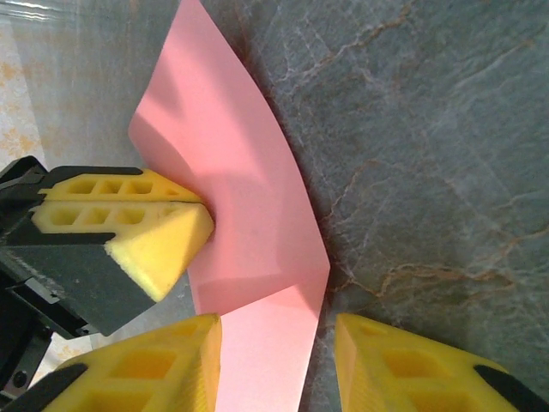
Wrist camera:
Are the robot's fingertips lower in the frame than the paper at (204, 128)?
yes

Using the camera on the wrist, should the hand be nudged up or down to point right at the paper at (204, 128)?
up

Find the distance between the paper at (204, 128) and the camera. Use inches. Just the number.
5.0

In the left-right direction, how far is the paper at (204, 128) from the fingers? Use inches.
left 1.1

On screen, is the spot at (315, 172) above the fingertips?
yes

